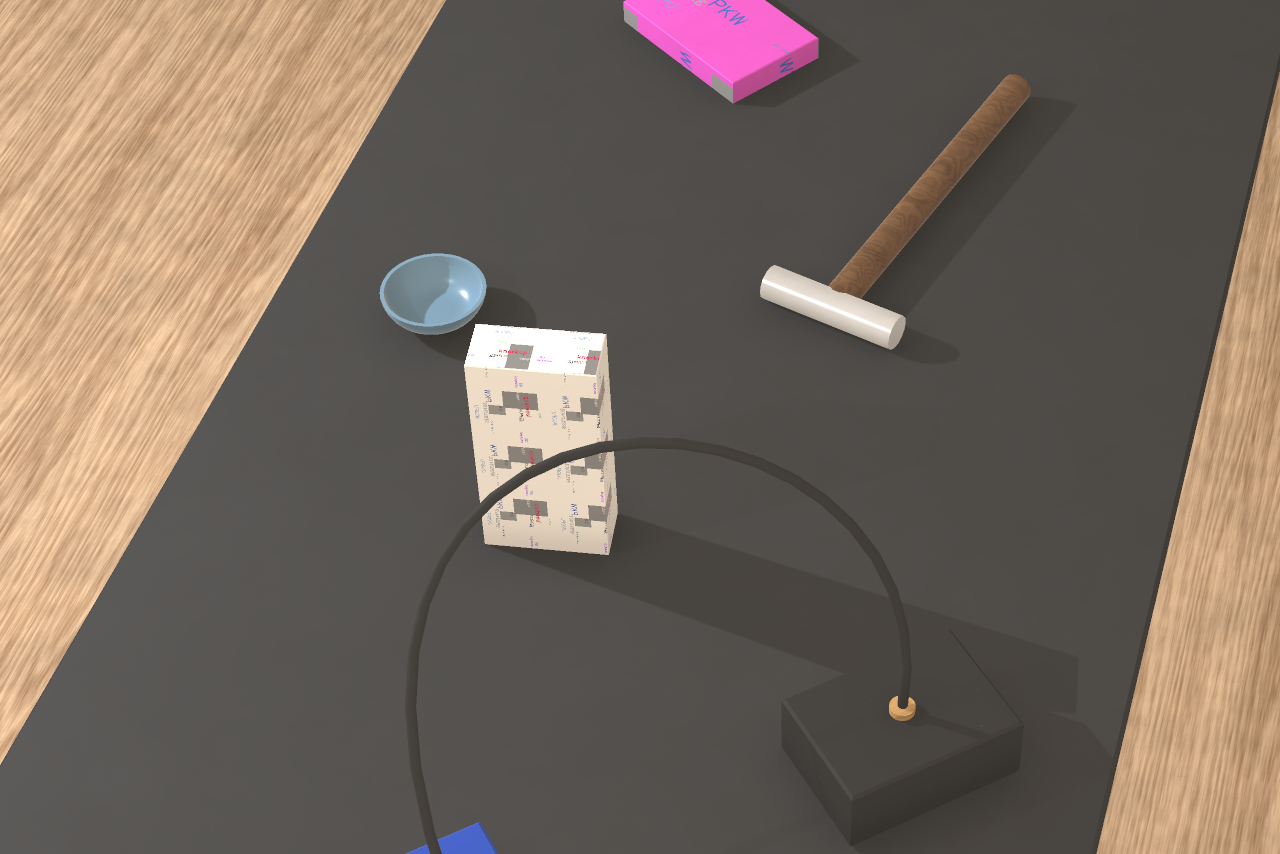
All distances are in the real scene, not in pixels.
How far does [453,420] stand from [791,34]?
492mm

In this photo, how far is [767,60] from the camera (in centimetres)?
223.2

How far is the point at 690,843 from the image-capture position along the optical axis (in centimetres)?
171.9

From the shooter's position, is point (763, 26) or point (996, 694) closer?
point (996, 694)

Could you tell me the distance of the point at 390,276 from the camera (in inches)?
81.16

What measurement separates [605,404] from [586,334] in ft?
0.173

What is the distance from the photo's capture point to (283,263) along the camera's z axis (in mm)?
3453

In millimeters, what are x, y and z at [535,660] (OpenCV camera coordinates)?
(-70, 157, 1828)

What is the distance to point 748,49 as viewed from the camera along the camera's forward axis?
224.3 centimetres

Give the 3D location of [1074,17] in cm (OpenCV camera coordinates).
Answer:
(36.6, -34.5, 229.2)

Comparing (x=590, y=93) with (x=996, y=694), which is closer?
(x=996, y=694)

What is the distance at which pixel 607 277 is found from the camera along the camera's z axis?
208.9cm

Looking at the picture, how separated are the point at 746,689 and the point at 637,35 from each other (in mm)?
709

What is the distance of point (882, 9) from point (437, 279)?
19.31 inches

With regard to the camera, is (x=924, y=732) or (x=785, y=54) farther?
(x=785, y=54)

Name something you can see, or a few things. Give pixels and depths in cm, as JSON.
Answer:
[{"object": "hammer", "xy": [895, 232], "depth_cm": 207.7}, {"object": "box", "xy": [725, 40], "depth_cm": 225.2}]

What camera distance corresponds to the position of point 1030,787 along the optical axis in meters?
1.740

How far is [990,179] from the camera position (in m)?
2.152
